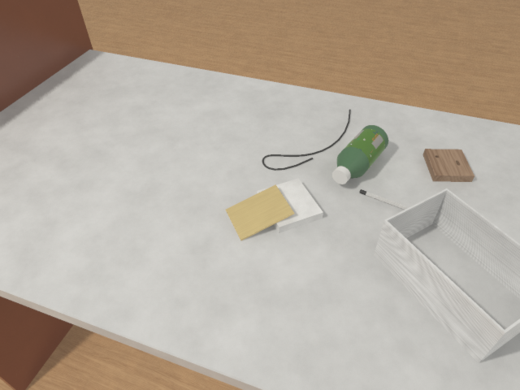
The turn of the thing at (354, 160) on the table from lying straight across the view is 53°.
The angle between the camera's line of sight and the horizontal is 45°.
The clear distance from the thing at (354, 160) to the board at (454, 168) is 75 mm.
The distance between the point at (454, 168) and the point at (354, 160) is 196 mm.
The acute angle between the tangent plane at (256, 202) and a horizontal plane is 14°.
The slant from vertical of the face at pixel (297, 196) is 90°.
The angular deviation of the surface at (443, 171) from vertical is 89°.
